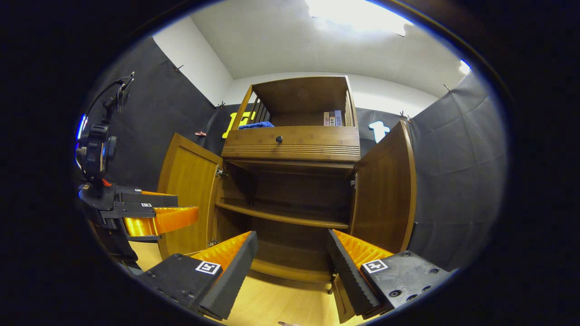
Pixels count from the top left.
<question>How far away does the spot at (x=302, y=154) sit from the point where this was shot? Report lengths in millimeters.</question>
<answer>492 mm</answer>
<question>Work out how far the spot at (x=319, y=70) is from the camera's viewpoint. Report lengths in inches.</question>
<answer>71.3 in</answer>
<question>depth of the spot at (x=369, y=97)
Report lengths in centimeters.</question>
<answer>147.7 cm</answer>
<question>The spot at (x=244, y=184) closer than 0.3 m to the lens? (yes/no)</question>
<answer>No</answer>
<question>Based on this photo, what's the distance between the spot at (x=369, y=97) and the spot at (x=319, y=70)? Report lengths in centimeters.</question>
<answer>95.7 cm</answer>
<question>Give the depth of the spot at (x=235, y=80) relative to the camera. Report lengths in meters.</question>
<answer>2.044 m</answer>
